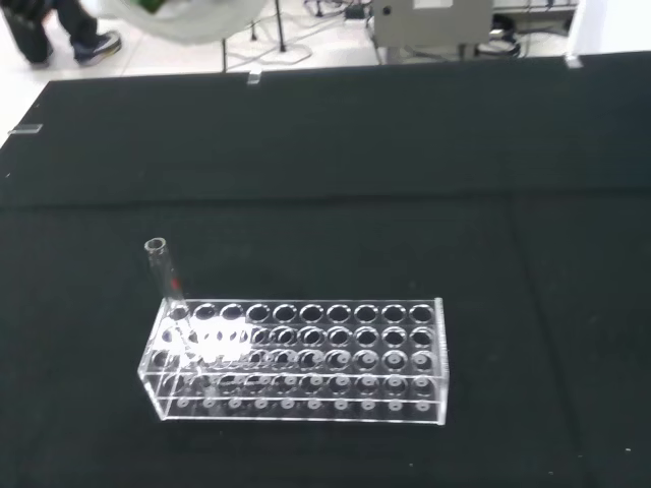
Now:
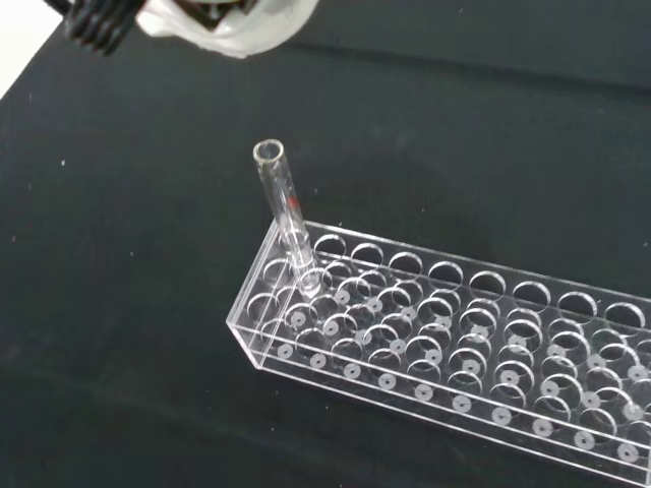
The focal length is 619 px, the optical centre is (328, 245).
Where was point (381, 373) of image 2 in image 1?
[256, 397]
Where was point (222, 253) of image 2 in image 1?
[122, 348]
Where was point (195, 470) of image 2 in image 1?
out of view
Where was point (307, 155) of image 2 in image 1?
[177, 270]
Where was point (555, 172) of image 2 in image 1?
[351, 251]
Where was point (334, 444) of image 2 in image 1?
[230, 452]
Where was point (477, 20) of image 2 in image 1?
[284, 169]
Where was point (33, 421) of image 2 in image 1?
out of view
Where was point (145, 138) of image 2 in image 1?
[44, 281]
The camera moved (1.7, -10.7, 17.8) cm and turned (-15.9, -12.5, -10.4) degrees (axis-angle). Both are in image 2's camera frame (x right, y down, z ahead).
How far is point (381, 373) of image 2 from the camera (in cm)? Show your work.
Match in image 1: (256, 397)
Lens distortion: small
With the camera's turn undone = (256, 397) rotated by (15.9, 12.5, 10.4) degrees = (382, 219)
Disparity in y = 219 - 373 = -154 px
Pixels from centre = 219 - 245 = -26 px
Depth = (focal length * move down - pixels from centre * move ahead) / disparity = (619 * (-10.7) - (-26) * 17.8) / (-154) = (-6623.3 - (-462.8)) / (-154) = -6160.5 / (-154) = 40.0 cm
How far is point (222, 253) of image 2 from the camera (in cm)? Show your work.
Match in image 1: (122, 348)
Lens distortion: small
With the camera's turn undone = (122, 348) rotated by (15.9, 12.5, 10.4) degrees = (265, 149)
Disparity in y = 149 - 253 = -104 px
Pixels from centre = 149 - 245 = -96 px
Depth = (focal length * move down - pixels from centre * move ahead) / disparity = (619 * (-10.7) - (-96) * 17.8) / (-104) = (-6623.3 - (-1708.8)) / (-104) = -4914.5 / (-104) = 47.3 cm
